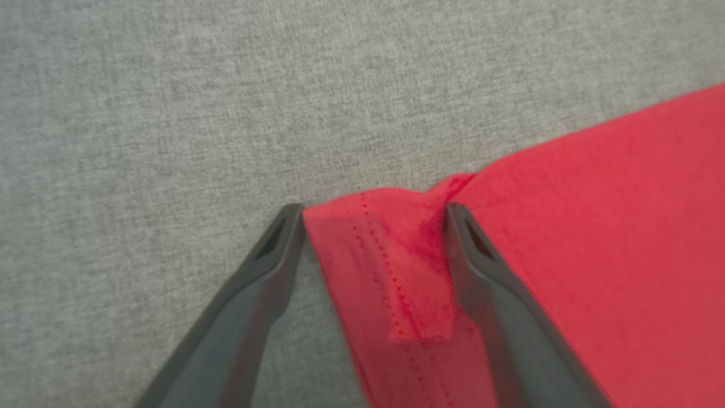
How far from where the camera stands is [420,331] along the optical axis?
89 millimetres

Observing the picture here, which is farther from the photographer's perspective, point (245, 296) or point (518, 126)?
point (518, 126)

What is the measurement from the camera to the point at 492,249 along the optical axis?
3.19 inches

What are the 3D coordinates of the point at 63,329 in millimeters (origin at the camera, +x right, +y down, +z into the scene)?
(-75, 31, 84)

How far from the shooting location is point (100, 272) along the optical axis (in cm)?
8.6

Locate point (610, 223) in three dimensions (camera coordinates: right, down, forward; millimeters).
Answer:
(70, 6, 97)

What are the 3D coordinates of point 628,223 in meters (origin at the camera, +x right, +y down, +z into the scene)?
(0.076, 0.006, 0.097)

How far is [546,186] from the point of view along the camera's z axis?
0.319ft

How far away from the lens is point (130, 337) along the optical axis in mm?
85

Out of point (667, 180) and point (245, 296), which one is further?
point (667, 180)

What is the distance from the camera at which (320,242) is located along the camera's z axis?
3.56 inches

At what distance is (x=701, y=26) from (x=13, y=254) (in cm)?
21.6

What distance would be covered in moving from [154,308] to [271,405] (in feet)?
0.124

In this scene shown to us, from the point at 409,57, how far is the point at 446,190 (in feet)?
0.130

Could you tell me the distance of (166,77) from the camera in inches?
3.63

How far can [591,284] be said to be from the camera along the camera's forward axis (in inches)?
3.71

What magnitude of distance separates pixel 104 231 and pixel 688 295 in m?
0.161

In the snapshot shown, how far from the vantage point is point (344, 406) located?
0.286ft

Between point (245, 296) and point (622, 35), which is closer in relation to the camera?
point (245, 296)

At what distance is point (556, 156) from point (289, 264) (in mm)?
80

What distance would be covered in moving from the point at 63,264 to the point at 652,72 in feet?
0.579
